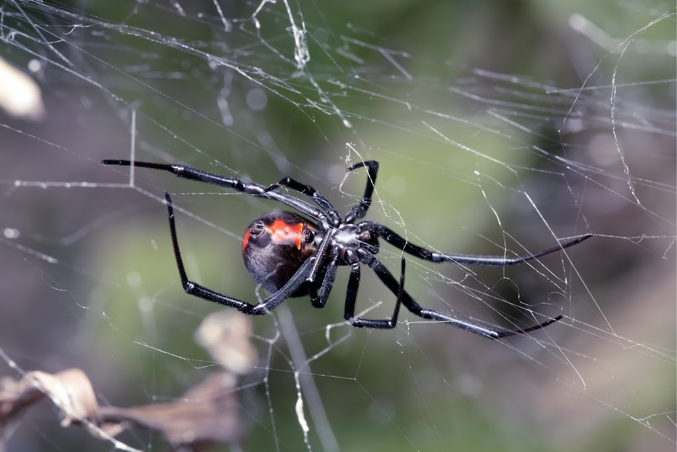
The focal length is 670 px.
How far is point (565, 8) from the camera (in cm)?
7.2
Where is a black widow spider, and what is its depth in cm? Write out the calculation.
Pixel: (320, 251)
Endpoints: (104, 163), (561, 316)
Apparent span = √((561 − 104)² + (316 − 163)²) = 482 px
True span ≈ 4.0 cm
Depth = focal length × true span ÷ apparent span = 670 × 4.0 ÷ 482 = 5.6 cm
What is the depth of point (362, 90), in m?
0.07
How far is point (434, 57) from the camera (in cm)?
7.6
